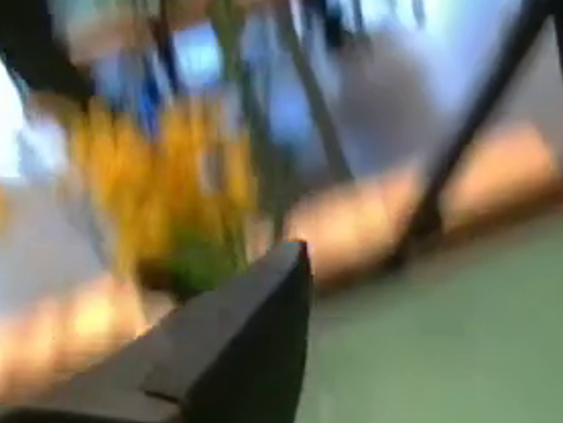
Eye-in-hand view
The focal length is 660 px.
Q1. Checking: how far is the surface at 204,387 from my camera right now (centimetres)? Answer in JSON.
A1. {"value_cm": 6.6}

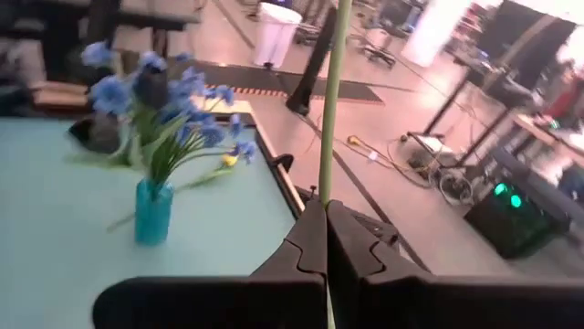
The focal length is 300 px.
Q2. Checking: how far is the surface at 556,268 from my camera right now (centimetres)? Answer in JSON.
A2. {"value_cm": 248.3}

